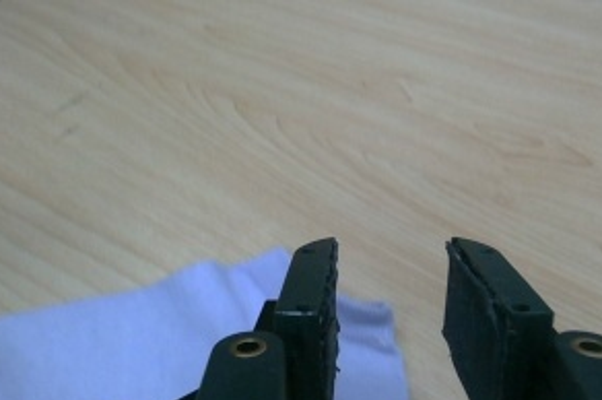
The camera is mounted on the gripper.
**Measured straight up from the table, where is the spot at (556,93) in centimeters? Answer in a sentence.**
It's 0.0 centimeters up.

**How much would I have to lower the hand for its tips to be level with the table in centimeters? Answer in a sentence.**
I'd estimate 6.0 centimeters.

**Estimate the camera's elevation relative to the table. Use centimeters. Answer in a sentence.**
The camera is at 15.6 centimeters.

